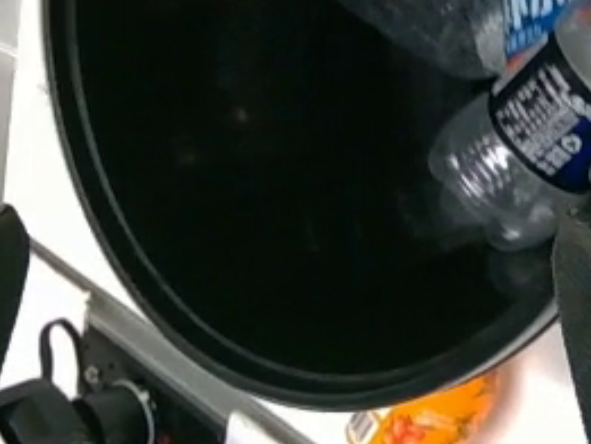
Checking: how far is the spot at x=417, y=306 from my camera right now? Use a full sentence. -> The distance from the camera to the spot at x=417, y=306 is 30.7cm.
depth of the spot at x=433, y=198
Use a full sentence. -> The estimated depth of the spot at x=433, y=198 from the camera is 40.5cm.
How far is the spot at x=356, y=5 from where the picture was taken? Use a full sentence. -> The spot at x=356, y=5 lies at roughly 37.2cm from the camera.
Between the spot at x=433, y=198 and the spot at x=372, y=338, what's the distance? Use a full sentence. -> The 3D distance between the spot at x=433, y=198 and the spot at x=372, y=338 comes to 13.7cm.
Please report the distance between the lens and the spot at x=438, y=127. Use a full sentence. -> From the lens, the spot at x=438, y=127 is about 43.5cm away.
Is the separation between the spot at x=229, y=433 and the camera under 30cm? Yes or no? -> no
